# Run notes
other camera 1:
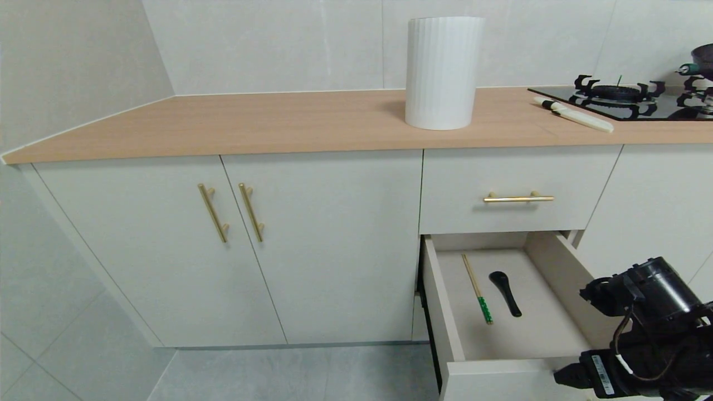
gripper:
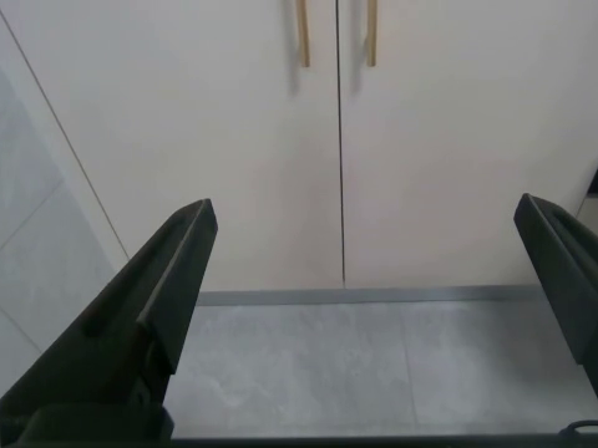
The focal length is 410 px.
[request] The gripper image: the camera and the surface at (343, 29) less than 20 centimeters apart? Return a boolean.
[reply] false
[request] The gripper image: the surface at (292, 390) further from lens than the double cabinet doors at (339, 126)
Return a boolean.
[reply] true
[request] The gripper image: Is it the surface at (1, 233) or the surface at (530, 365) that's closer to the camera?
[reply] the surface at (1, 233)
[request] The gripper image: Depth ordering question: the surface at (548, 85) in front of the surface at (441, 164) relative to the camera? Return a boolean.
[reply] true
